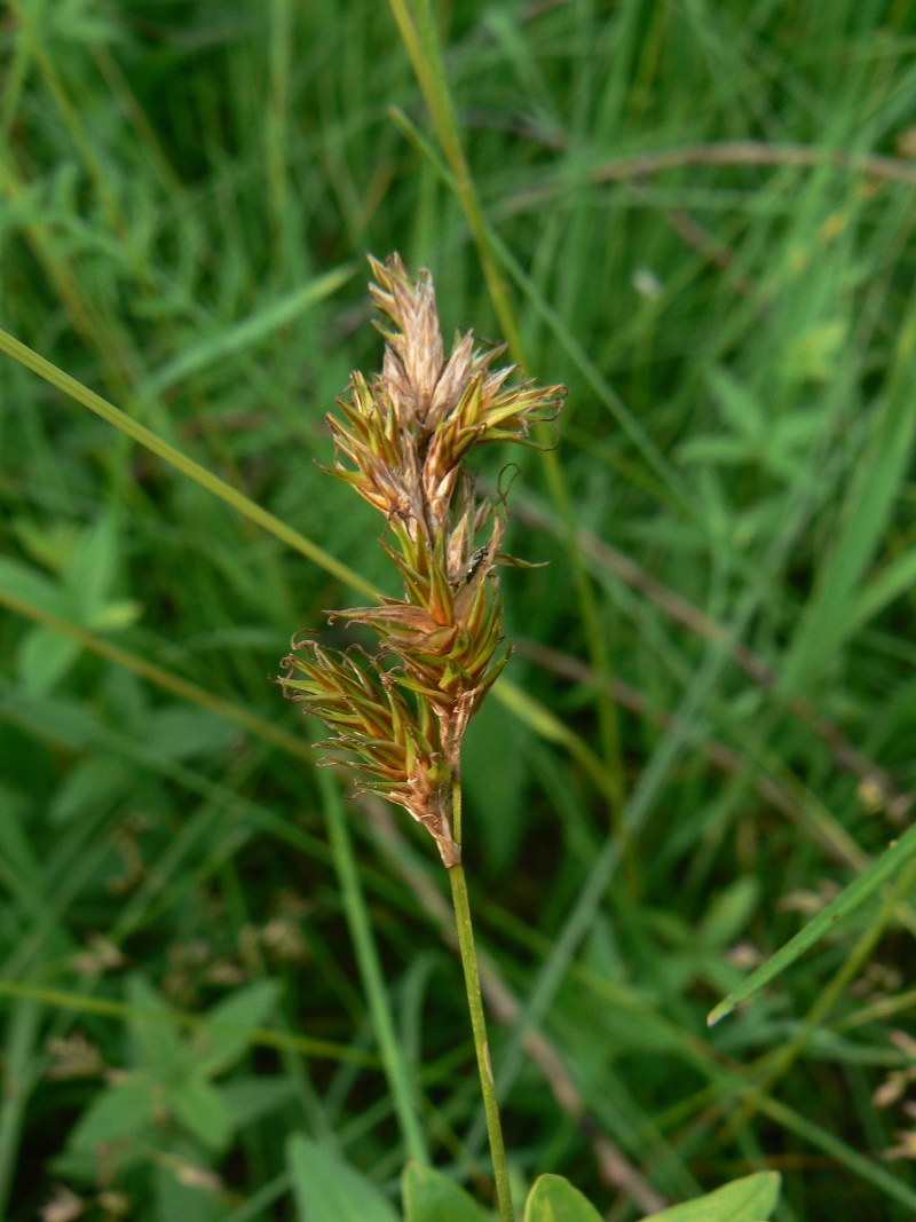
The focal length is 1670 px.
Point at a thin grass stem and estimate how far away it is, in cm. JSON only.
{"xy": [372, 970], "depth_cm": 11.7}
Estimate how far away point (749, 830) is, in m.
0.152
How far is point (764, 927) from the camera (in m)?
0.149
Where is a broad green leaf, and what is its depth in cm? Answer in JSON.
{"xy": [245, 331], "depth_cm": 13.1}
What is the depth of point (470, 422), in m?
0.079
